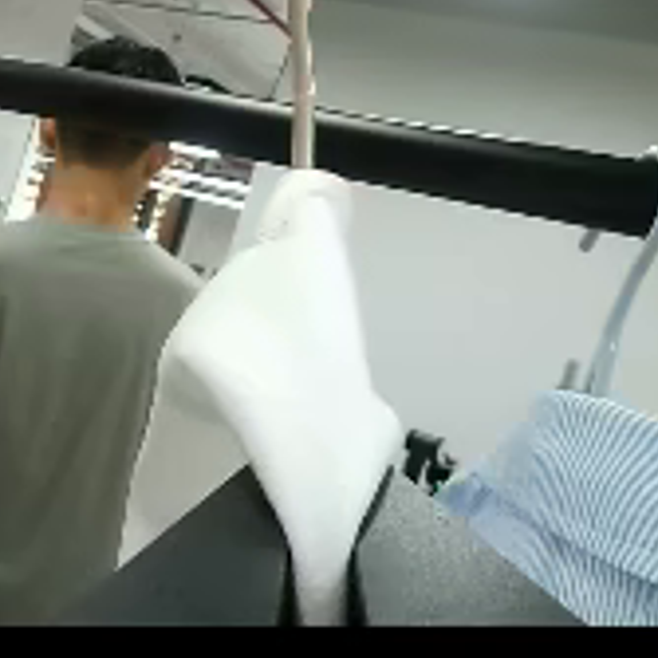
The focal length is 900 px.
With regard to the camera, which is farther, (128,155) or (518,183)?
(128,155)

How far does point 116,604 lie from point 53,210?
4.575ft

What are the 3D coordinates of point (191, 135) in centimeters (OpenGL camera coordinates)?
(-7.5, 10.6, -49.3)

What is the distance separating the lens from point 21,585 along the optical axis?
4.326ft

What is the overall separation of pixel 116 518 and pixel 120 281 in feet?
1.193

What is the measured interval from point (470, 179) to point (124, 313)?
3.384 feet

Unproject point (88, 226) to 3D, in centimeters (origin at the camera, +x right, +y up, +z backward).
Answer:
(-38.1, 16.3, -142.7)

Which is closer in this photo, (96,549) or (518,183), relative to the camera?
(518,183)

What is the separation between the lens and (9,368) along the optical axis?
1322mm

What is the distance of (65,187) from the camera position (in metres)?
1.452

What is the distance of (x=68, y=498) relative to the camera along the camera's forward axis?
1336 mm

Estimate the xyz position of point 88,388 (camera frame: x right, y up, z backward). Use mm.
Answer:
(-360, -89, -1344)

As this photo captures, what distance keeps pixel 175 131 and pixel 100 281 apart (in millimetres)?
916

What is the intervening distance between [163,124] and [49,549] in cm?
99.3

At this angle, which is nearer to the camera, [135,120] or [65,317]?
[135,120]

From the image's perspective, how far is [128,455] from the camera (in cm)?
138.0

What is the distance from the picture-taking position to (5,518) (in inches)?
51.92

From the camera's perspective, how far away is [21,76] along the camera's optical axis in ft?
1.786

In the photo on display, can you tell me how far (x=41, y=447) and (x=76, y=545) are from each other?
0.522ft

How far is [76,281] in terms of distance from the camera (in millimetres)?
1362

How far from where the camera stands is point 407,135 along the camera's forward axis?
16.71 inches
